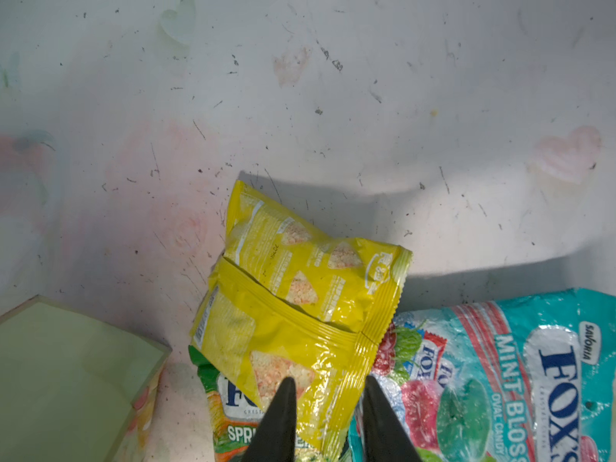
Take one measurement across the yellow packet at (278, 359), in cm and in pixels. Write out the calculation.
Physical size ≈ 13.4 cm
Opposite edges: (196, 314), (356, 402)
Size in pixels = √((356 − 196)² + (402 − 314)²) = 183 px
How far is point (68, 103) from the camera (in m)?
0.238
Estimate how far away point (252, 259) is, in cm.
17.6
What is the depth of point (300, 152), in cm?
19.9
